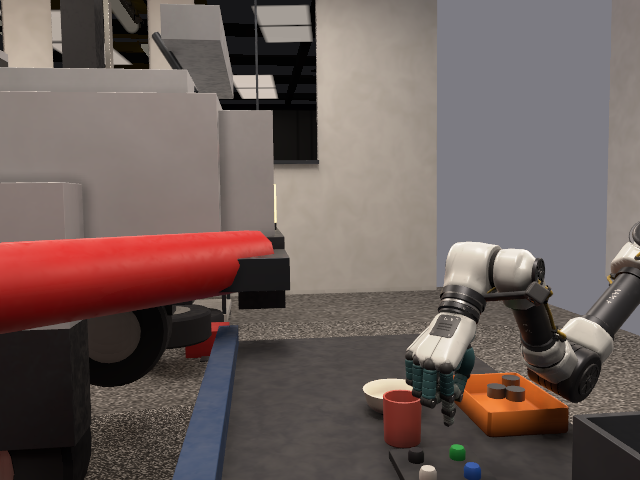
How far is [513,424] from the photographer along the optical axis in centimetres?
102.8

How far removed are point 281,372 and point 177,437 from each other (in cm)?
192.0

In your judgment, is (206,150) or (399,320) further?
(399,320)

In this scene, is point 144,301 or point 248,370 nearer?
point 144,301

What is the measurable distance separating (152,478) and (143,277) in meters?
1.76

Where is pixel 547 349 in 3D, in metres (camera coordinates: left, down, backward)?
(-0.359, 0.173, -0.877)

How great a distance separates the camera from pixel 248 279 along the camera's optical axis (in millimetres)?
1494

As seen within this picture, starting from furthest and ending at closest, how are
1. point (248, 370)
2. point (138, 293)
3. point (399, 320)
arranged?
point (399, 320) → point (248, 370) → point (138, 293)

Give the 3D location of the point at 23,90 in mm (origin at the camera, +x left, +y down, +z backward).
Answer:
(930, -469, -1745)

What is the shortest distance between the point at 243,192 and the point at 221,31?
65.6cm

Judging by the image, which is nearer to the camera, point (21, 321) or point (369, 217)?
point (21, 321)

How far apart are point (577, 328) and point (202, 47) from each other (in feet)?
5.23

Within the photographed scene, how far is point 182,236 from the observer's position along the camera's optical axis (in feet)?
4.59

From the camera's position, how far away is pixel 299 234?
7.70 metres

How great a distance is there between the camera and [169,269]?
1304 mm

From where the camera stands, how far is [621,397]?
3.60 m

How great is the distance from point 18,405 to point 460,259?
1.31 meters

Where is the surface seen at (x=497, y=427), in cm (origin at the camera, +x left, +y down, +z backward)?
(-32.7, 34.6, -102.5)

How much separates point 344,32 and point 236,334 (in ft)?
22.16

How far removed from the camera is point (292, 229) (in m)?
7.68

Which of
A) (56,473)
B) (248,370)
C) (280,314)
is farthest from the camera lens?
(280,314)

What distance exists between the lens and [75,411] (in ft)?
5.09

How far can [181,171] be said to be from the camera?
5.510 feet
